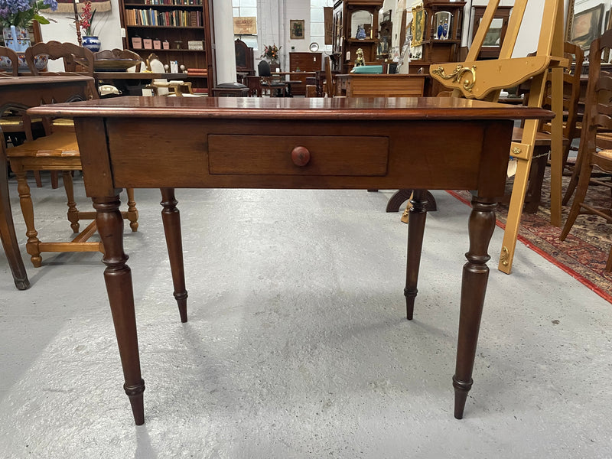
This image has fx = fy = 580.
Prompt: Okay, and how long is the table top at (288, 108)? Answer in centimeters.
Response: about 102.0cm

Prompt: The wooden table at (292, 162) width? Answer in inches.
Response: about 33.3in

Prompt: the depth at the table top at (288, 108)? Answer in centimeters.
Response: about 114.6cm

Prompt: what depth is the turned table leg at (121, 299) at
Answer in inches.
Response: about 49.9in

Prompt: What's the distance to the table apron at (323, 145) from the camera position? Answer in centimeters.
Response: about 117.2cm

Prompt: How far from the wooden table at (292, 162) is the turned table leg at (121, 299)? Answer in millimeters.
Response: about 482mm

